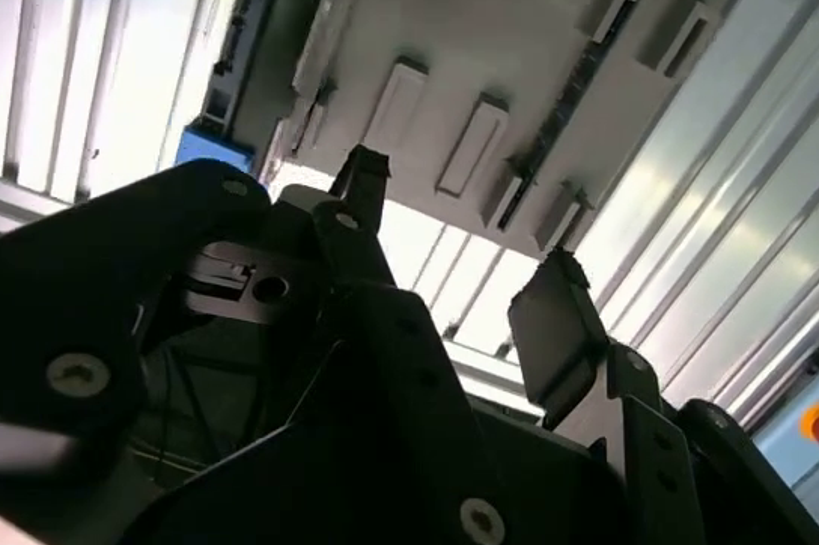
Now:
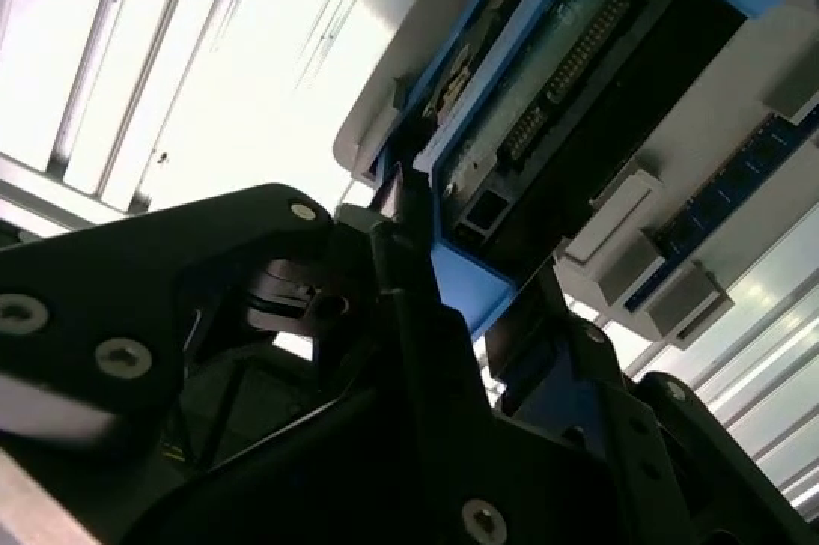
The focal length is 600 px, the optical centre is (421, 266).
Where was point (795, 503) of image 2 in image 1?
[731, 410]
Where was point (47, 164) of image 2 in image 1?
[2, 171]
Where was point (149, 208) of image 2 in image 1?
[87, 198]
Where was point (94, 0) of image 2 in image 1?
[14, 30]
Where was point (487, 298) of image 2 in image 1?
hidden
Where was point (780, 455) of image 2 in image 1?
[702, 363]
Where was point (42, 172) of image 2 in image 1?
[0, 178]
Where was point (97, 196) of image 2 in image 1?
[46, 193]
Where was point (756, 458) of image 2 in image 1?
[680, 369]
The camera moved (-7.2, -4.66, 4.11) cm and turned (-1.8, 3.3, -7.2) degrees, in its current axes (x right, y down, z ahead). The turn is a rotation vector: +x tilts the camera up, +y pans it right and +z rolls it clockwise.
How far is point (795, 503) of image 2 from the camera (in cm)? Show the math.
In image 1: (731, 410)
Lens distortion: small
Corrected for the turn = (731, 410) rotated by (1.8, -3.3, 7.2) degrees = (668, 421)
Parallax in x = 668 - 795 = -127 px
Pixels from centre = 668 - 421 = 247 px
Depth = (focal length × move right - pixels from centre × move ahead) / parallax = (600 × (-7.2) - 247 × 4.11) / (-127) = (-4320 - 1015.17) / (-127) = -5335.17 / (-127) = 42.0 cm
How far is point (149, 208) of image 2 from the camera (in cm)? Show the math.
In image 1: (87, 198)
Lens distortion: small
Corrected for the turn = (87, 198) rotated by (1.8, -3.3, 7.2) degrees = (51, 131)
Parallax in x = 51 - 149 = -98 px
Pixels from centre = 51 - 421 = -370 px
Depth = (focal length × move right - pixels from centre × move ahead) / parallax = (600 × (-7.2) - (-370) × 4.11) / (-98) = (-4320 - (-1520.7)) / (-98) = -2799.3 / (-98) = 28.6 cm
